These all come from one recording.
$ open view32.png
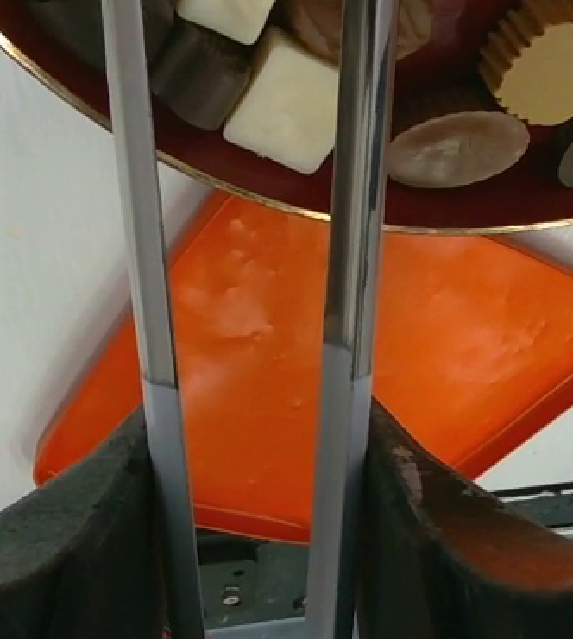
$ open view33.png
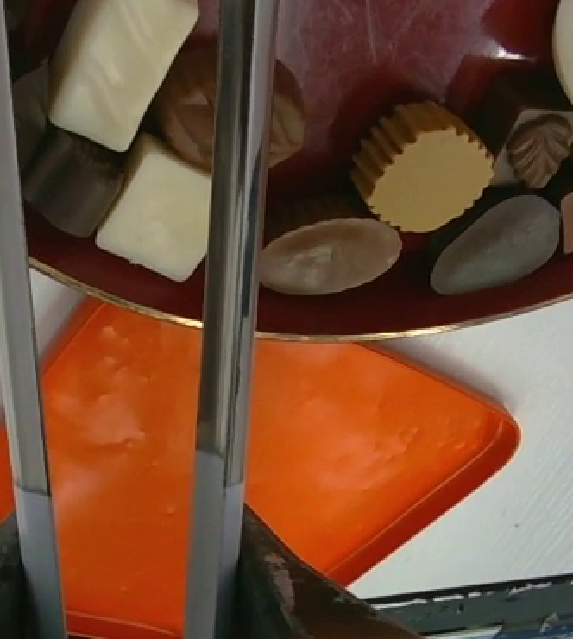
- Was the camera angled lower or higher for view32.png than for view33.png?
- lower
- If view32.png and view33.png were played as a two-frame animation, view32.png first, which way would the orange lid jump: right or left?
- left
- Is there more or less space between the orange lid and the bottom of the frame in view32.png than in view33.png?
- more
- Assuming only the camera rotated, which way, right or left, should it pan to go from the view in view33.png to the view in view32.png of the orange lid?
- left
